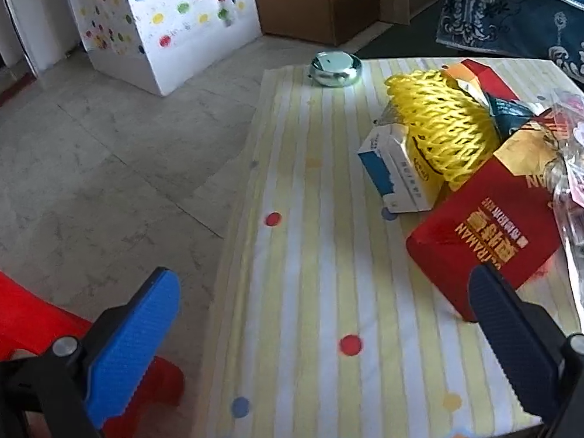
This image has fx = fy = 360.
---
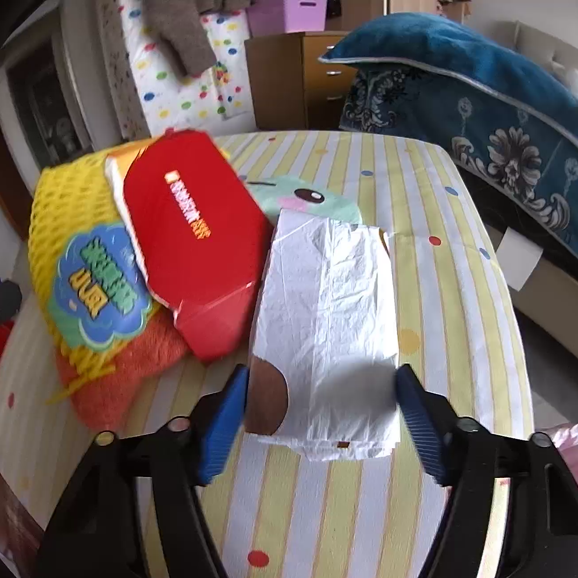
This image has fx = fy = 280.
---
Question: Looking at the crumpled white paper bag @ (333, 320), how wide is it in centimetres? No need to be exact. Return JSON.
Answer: {"estimate_cm": 6}

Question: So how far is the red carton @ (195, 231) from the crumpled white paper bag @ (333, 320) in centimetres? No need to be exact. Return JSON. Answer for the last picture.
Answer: {"estimate_cm": 8}

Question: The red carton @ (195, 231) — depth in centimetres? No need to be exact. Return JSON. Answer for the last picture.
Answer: {"estimate_cm": 13}

